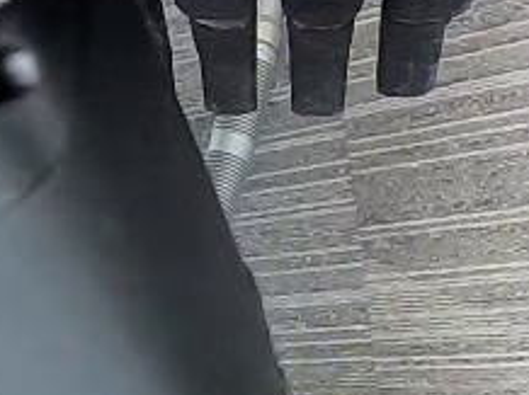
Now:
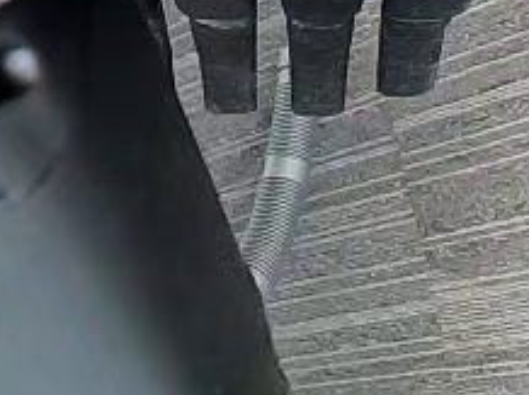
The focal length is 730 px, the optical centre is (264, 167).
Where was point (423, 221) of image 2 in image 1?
[363, 211]
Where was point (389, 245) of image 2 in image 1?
[327, 231]
